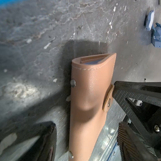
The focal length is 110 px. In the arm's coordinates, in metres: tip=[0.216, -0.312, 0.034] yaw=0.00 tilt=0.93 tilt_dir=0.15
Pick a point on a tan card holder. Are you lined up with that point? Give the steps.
Tan card holder: pixel (89, 104)
Going straight down, the gripper lands at: (82, 127)
Gap right in the picture ≈ 0.005 m
Gap up in the picture ≈ 0.022 m
Picture right, in the arm's axes = (cos(yaw), sin(yaw)) = (cos(0.00), sin(0.00)) = (1.000, 0.000)
Picture up, in the arm's axes = (-sin(yaw), cos(yaw)) = (0.000, 1.000)
Move = gap right × picture right + gap up × picture up = 0.005 × (1.000, 0.000) + 0.022 × (0.000, 1.000) = (0.005, 0.022) m
New position = tip + move = (0.216, -0.312) + (0.005, 0.022) = (0.221, -0.290) m
Distance to move = √(0.005² + 0.022²) = 0.023 m
Lined up (within 0.02 m)? 0.023 ≥ 0.02, so no
